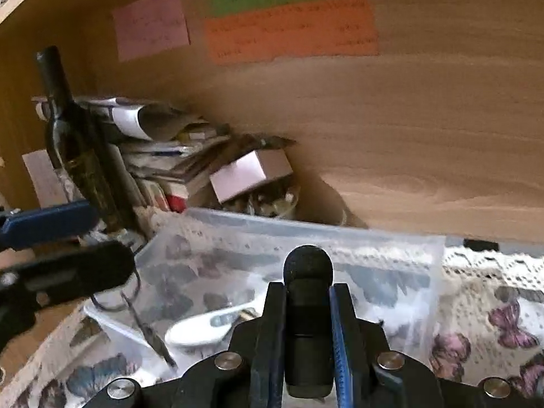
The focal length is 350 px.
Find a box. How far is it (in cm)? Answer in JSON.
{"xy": [255, 169], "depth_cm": 36.7}
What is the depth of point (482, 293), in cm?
28.8
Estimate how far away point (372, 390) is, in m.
0.07
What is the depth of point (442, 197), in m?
0.37
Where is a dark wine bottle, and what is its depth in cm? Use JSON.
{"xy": [75, 139], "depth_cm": 31.0}
